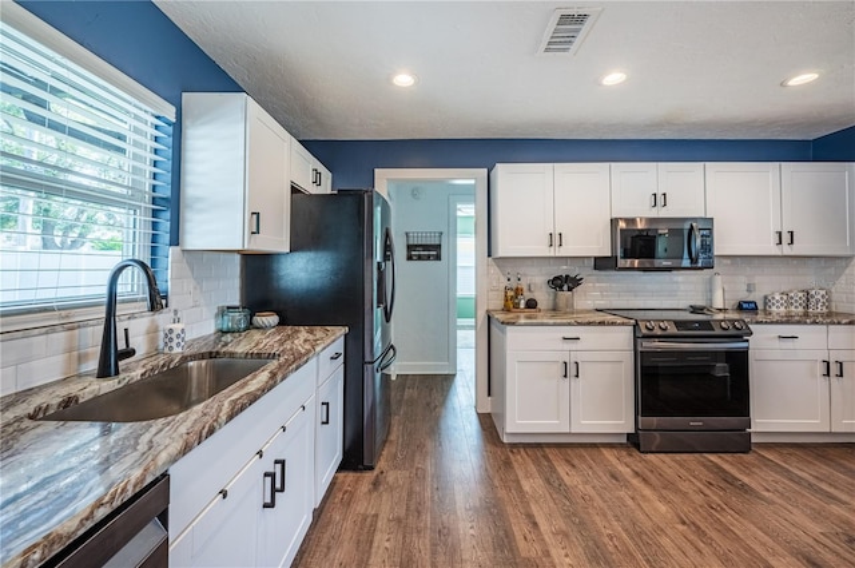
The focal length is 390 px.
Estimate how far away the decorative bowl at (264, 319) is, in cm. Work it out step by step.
Edges: (251, 320), (279, 320)
Actual size: about 16.1 cm
Size in the image = 279 - 251 = 28 px
Distance from the camera = focal length * actual size / size in the image = 390 * 16.1 / 28 = 224.3 cm
